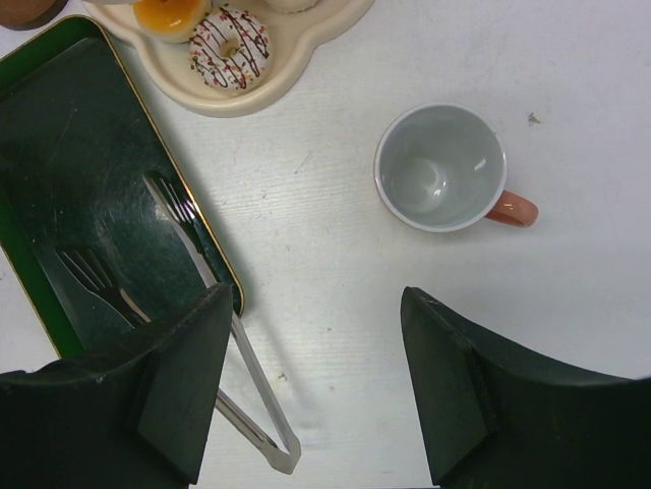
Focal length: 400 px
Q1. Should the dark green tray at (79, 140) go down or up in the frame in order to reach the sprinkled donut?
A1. up

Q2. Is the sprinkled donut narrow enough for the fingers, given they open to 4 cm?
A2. no

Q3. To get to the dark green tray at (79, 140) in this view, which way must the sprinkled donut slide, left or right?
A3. left

